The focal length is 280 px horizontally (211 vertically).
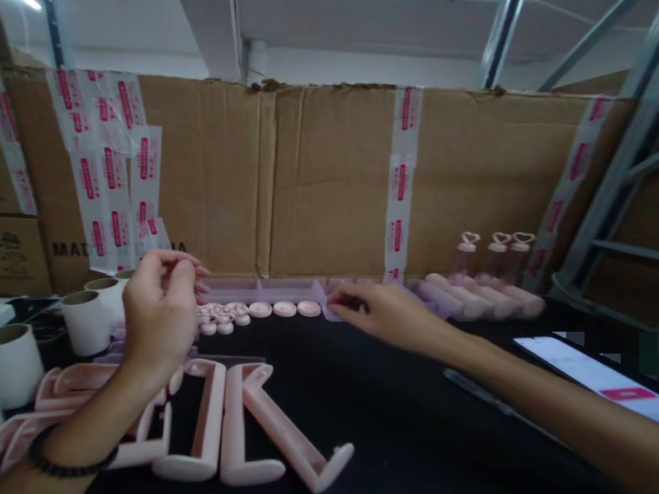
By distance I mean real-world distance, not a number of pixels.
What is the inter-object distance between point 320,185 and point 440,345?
354 millimetres

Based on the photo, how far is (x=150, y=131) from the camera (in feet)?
1.214

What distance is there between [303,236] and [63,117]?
0.458m

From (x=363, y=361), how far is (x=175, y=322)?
0.354 m

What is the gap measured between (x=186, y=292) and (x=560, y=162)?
0.724 m

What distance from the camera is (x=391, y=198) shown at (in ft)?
1.815

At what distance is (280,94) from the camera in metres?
0.409

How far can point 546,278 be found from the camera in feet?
2.451

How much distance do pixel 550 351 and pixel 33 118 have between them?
0.865 metres

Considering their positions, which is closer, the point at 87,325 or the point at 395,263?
the point at 87,325

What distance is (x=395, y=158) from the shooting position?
51.9 centimetres

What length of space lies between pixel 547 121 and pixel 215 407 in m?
0.758

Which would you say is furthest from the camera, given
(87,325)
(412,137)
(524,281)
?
(524,281)

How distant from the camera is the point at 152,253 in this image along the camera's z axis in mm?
229

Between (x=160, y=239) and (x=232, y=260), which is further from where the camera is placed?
(x=232, y=260)

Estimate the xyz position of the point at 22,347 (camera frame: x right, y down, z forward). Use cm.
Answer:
(-30.5, 13.6, 23.6)

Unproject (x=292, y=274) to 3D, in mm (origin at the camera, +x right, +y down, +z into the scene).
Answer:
(-77, 71, 564)

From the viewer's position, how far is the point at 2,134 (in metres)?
0.306

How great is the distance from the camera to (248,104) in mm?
398

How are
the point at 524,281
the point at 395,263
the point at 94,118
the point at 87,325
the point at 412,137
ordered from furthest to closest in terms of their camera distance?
the point at 524,281, the point at 395,263, the point at 412,137, the point at 94,118, the point at 87,325

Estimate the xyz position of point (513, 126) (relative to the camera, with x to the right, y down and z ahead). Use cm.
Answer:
(31.1, -28.2, 55.4)

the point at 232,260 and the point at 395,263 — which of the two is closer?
the point at 232,260

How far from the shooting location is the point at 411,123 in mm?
494
